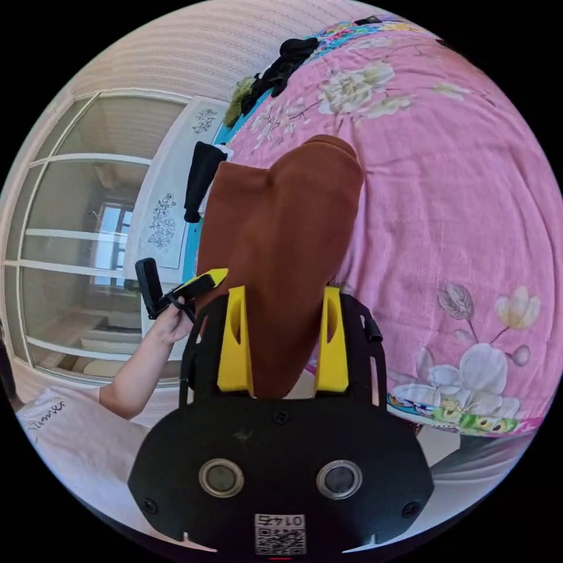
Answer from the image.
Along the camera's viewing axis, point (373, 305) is 11.2 cm out.
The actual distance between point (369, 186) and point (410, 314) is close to 11.1 cm.
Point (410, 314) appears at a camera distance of 9.0 cm.
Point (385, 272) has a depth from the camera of 10.6 cm.
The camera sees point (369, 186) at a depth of 11.6 cm.
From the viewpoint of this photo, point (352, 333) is 7.8 cm away.
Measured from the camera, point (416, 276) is 8.8 cm away.
